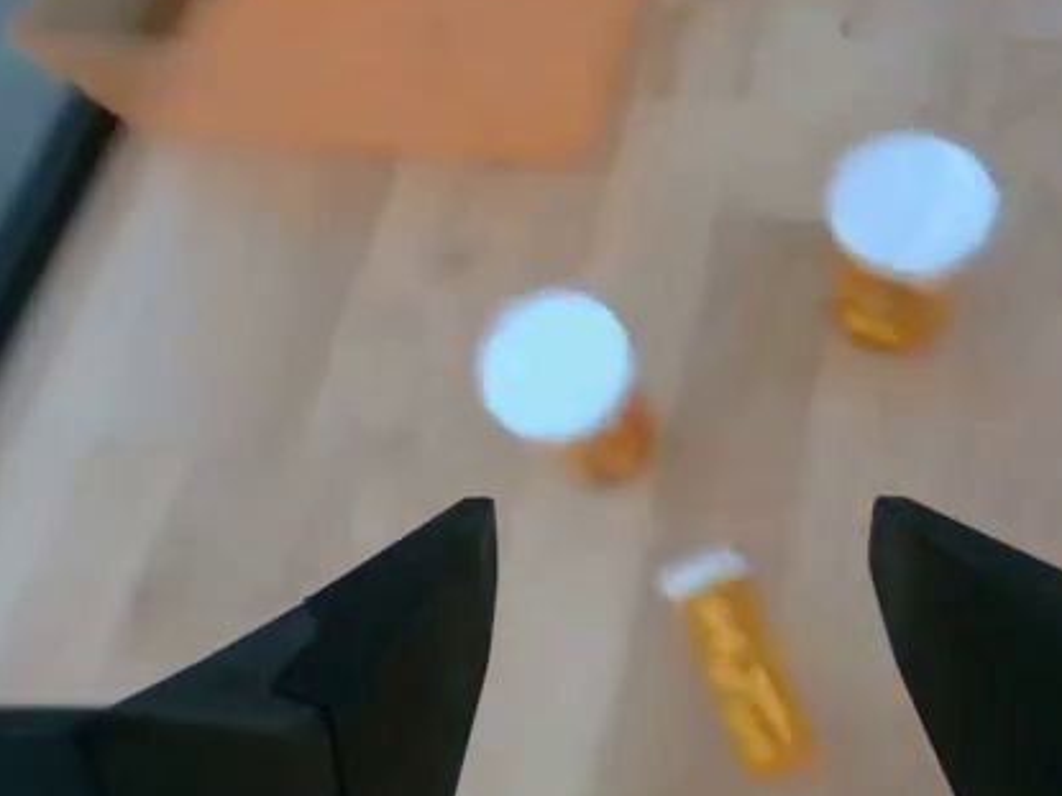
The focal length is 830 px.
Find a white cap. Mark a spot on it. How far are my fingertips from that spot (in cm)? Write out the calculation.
Where the fingertips would meet: pixel (690, 539), depth ~ 11.0 cm
White cap: pixel (909, 198), depth ~ 23.0 cm
Ahead = object depth - fingertip depth = 23.0 - 11.0 = 12.0 cm
Right of the fingertips ~ 7.2 cm
Down from the fingertips ~ -7.4 cm
Total distance = sqrt(ahead**2 + right**2 + down**2) = sqrt(12.0**2 + 7.2**2 + (-7.4)**2) = 15.8 cm
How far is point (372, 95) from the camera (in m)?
0.319
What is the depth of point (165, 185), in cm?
38.0
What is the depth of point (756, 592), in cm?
26.3
